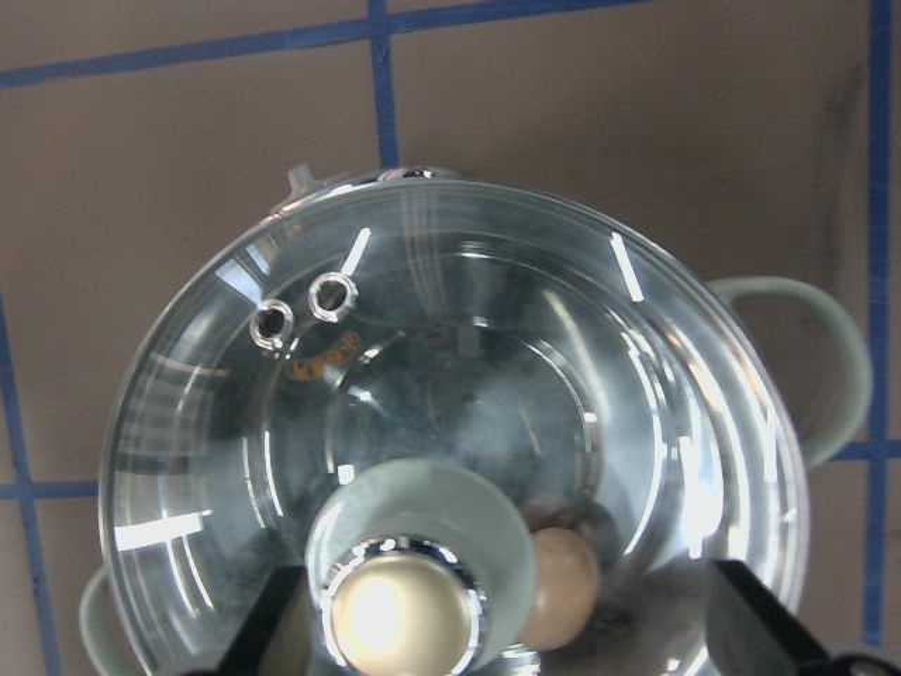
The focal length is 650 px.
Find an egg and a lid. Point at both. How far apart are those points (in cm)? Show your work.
Egg: pixel (568, 590), depth ≈ 26.7 cm
Lid: pixel (621, 416), depth ≈ 26.5 cm
Offset across the image ≈ 7.5 cm
Depth offset = 26.7 − 26.5 = 0.2 cm
Total distance = √(offset across the image² + depth offset²) = √(7.5² + 0.2²) = 7.5 cm
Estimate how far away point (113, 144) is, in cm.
34.9
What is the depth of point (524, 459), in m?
0.284
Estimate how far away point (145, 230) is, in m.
0.354
